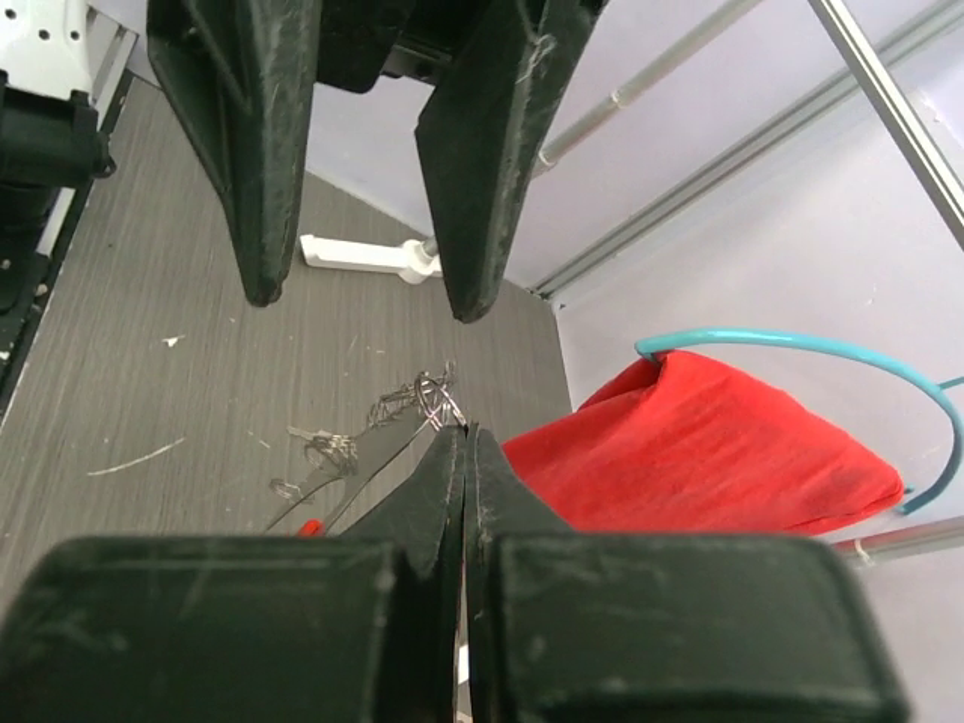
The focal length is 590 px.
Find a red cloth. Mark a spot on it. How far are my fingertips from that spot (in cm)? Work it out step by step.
Where the fingertips would meet: pixel (465, 439), depth ≈ 14.9 cm
Red cloth: pixel (687, 445), depth ≈ 48.1 cm
Ahead = object depth - fingertip depth = 48.1 - 14.9 = 33.2 cm
Right of the fingertips ≈ 17.6 cm
Down from the fingertips ≈ 4.5 cm
Total distance = sqrt(ahead^2 + right^2 + down^2) = sqrt(33.2^2 + 17.6^2 + 4.5^2) = 37.8 cm
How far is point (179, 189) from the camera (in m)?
0.631
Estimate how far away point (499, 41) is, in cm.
14.4
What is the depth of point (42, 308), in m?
0.494
